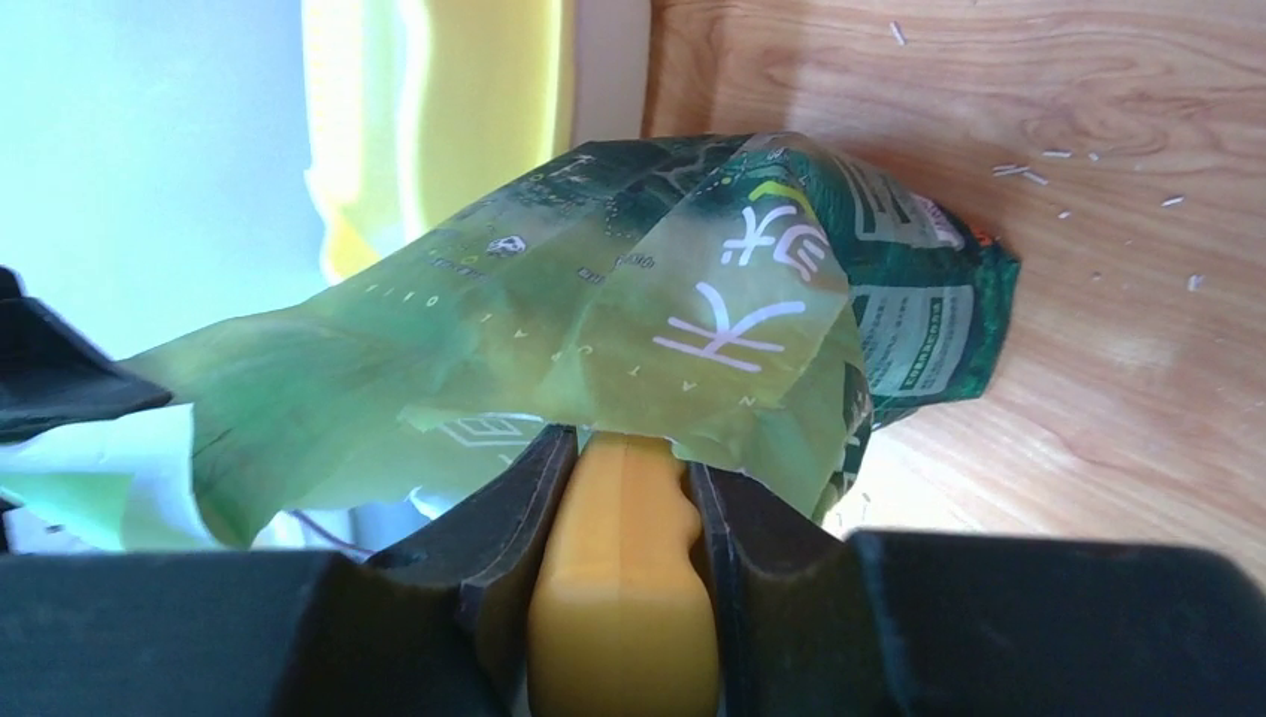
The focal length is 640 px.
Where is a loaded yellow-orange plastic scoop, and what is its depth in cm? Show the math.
Pixel: (621, 628)
Edges: (539, 575), (696, 575)
Size in pixels = 696 − 539 = 157 px
Real size ≈ 1.9 cm
Depth = focal length × real size / size in pixels = 640 × 1.9 / 157 = 7.7 cm
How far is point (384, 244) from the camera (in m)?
0.530
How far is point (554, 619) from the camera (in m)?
0.075
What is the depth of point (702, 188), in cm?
20.7
